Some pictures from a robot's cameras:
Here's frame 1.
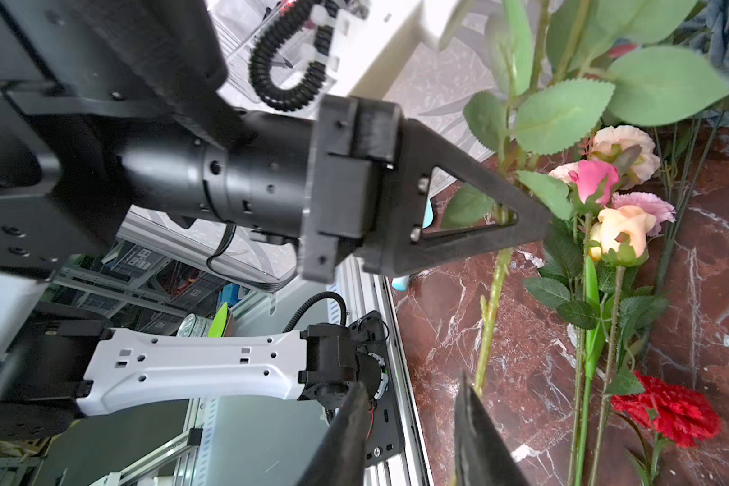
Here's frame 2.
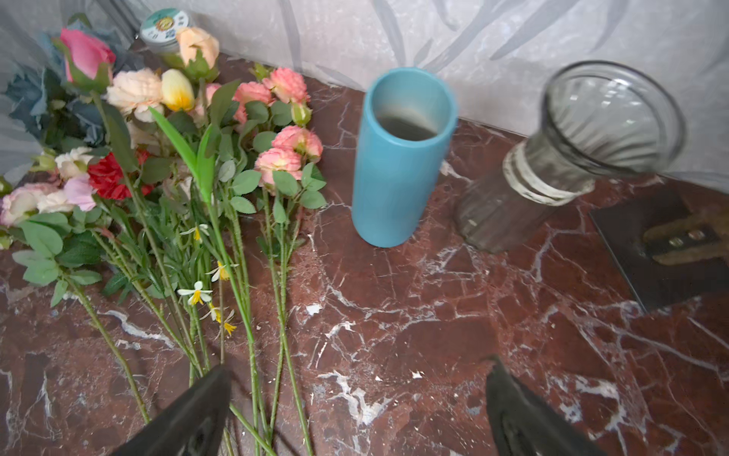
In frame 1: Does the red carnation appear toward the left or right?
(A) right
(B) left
(A)
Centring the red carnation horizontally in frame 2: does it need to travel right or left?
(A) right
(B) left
(A)
